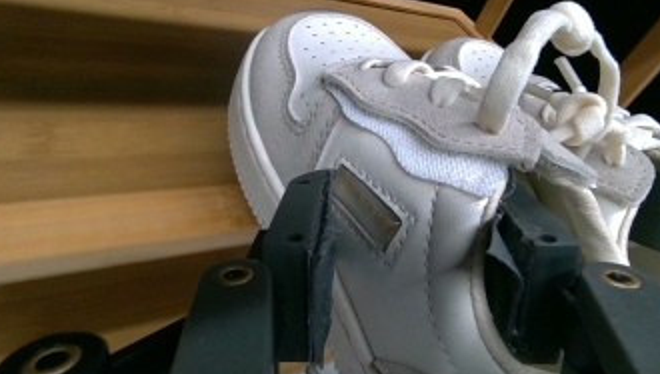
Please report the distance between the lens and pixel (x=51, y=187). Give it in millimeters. The depth is 147 mm.
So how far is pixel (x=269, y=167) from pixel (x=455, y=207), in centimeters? About 6.0 cm apart.
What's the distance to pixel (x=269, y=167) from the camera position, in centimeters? Its depth is about 12.5 cm.
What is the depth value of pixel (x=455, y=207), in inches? About 3.3 in.
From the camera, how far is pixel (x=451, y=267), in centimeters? Maybe 8.2 cm.
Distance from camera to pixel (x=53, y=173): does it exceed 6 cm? yes
